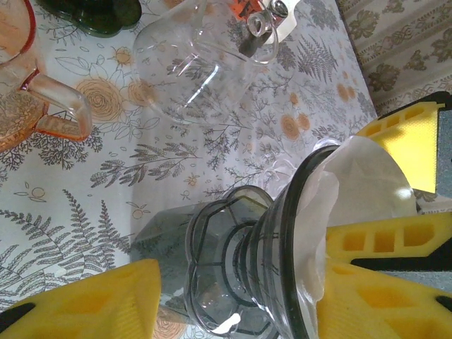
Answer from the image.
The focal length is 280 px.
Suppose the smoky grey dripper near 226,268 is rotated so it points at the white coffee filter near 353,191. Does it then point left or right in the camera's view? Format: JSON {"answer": "right"}
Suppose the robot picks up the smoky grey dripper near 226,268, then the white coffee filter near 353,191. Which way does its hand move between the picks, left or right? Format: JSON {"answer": "right"}
